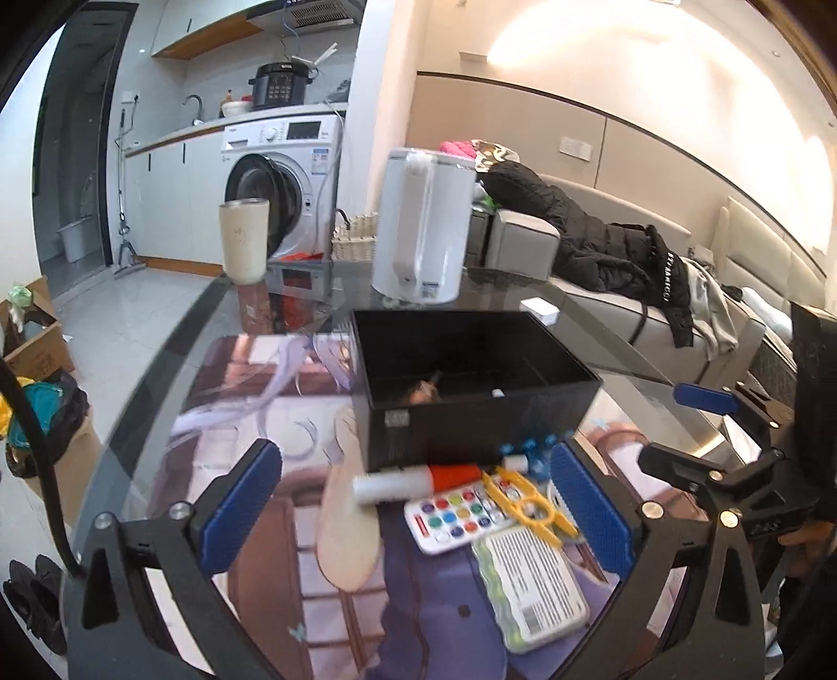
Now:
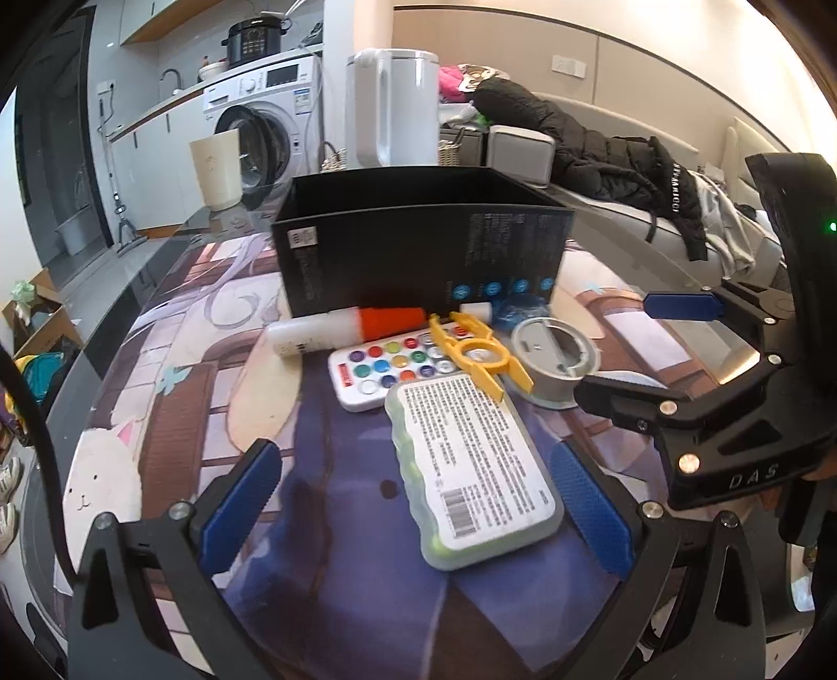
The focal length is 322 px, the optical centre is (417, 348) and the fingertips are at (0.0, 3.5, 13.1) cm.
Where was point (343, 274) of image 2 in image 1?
[417, 440]
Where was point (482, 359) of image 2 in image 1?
[533, 513]
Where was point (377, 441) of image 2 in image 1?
[453, 577]
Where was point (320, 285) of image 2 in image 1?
[402, 451]
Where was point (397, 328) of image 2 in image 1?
[457, 482]
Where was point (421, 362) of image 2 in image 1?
[479, 514]
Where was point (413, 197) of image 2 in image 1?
[462, 344]
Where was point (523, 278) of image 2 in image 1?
[553, 433]
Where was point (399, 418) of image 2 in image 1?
[487, 561]
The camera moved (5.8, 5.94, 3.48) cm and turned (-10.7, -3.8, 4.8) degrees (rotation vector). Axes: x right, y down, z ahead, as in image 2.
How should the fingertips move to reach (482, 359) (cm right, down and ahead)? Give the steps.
Same point in image 1: (533, 513)
Lens distortion: too large to triangulate
Depth: about 14.9 cm
Right of the camera = (x - centre x) * depth / focal length = (482 - 417) * 14.9 / 322 = 3.0 cm
Down from the camera = (y - centre y) * depth / focal length = (359 - 348) * 14.9 / 322 = 0.5 cm
From the fingertips = (right, down, depth) - fingertips = (3.0, 0.5, 14.9) - (0.0, 3.5, 13.1) = (3.0, -3.0, 1.8) cm
Between the fingers? no
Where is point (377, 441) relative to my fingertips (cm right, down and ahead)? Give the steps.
Same point in image 1: (453, 577)
Lens distortion: too large to triangulate
Depth: about 13.5 cm
Right of the camera = (x - centre x) * depth / focal length = (377 - 417) * 13.5 / 322 = -1.7 cm
Down from the camera = (y - centre y) * depth / focal length = (441 - 348) * 13.5 / 322 = 3.9 cm
From the fingertips = (right, down, depth) - fingertips = (-1.7, 3.9, 13.5) - (0.0, 3.5, 13.1) = (-1.7, 0.4, 0.4) cm
Between the fingers? yes
